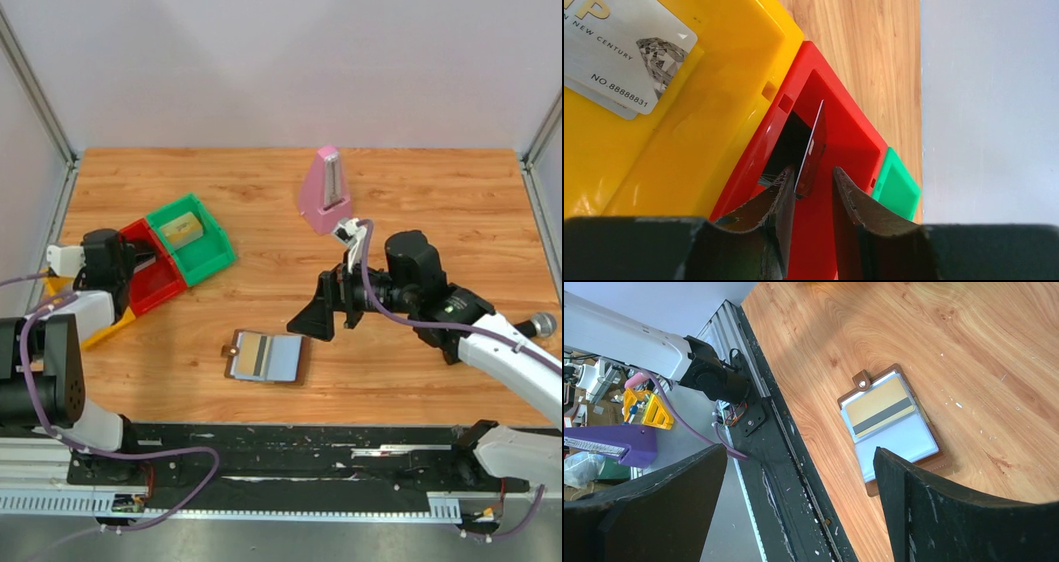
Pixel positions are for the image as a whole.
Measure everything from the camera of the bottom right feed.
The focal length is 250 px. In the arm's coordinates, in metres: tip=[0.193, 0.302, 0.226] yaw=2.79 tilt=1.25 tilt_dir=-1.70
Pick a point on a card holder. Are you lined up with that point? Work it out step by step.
Card holder: at (908, 443)
Spot straight below the gripper: (901, 475)
Gap right in the image: about 0.018 m
Gap up in the image: about 0.034 m
Image right, in the arm's axes = (cos(yaw), sin(yaw)) = (cos(2.79), sin(2.79)) = (-0.939, 0.344)
Image up, in the arm's axes = (-sin(yaw), cos(yaw)) = (-0.344, -0.939)
Move = gap right * image right + gap up * image up = 0.018 * (-0.939, 0.344) + 0.034 * (-0.344, -0.939) = (-0.029, -0.026) m
New position = tip + move = (0.193, 0.302) + (-0.029, -0.026) = (0.164, 0.276) m
Distance to move = sqrt((-0.029)^2 + (-0.026)^2) = 0.039 m
Lined up (within 0.02 m)? 0.039 >= 0.02, so no
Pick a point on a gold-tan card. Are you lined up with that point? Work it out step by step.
Gold-tan card: at (882, 413)
Spot straight below the gripper: (901, 475)
Gap right in the image: about -0.013 m
Gap up in the image: about 0.082 m
Image right, in the arm's axes = (cos(yaw), sin(yaw)) = (cos(2.79), sin(2.79)) = (-0.939, 0.344)
Image up, in the arm's axes = (-sin(yaw), cos(yaw)) = (-0.344, -0.939)
Move = gap right * image right + gap up * image up = -0.013 * (-0.939, 0.344) + 0.082 * (-0.344, -0.939) = (-0.016, -0.081) m
New position = tip + move = (0.193, 0.302) + (-0.016, -0.081) = (0.177, 0.221) m
Distance to move = sqrt((-0.016)^2 + (-0.081)^2) = 0.083 m
Lined up (within 0.02 m)? 0.083 >= 0.02, so no
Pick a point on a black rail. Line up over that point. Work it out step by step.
Black rail: at (769, 451)
Spot straight below the gripper: (901, 475)
Gap right in the image: about -0.233 m
Gap up in the image: about 0.056 m
Image right, in the arm's axes = (cos(yaw), sin(yaw)) = (cos(2.79), sin(2.79)) = (-0.939, 0.344)
Image up, in the arm's axes = (-sin(yaw), cos(yaw)) = (-0.344, -0.939)
Move = gap right * image right + gap up * image up = -0.233 * (-0.939, 0.344) + 0.056 * (-0.344, -0.939) = (0.200, -0.133) m
New position = tip + move = (0.193, 0.302) + (0.200, -0.133) = (0.393, 0.169) m
Distance to move = sqrt(0.200^2 + (-0.133)^2) = 0.240 m
Lined up to begin with (within 0.02 m)? 0.240 >= 0.02, so no
